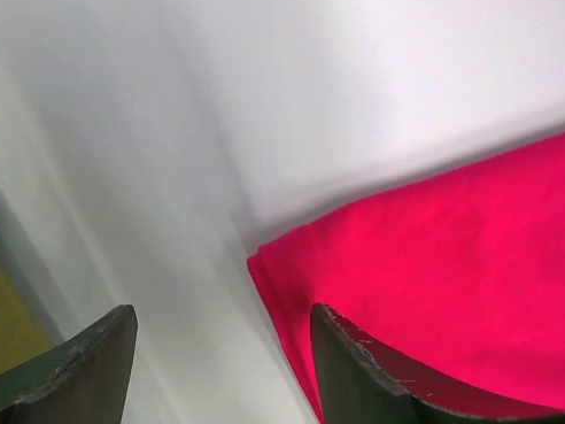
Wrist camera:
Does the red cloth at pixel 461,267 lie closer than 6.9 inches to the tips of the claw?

yes

